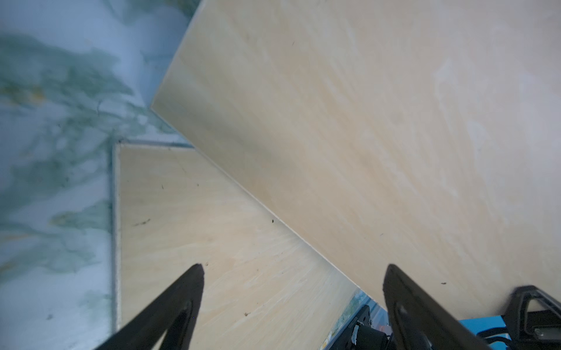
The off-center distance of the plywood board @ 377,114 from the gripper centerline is 6cm to the right.
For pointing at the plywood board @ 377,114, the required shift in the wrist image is up.
